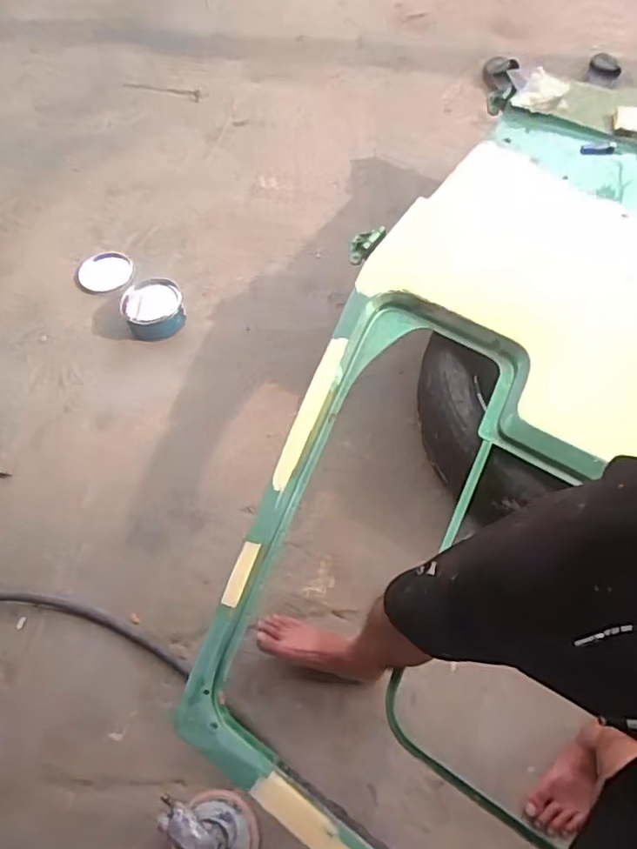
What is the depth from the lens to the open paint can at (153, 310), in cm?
154.1
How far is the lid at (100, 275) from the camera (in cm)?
164.2
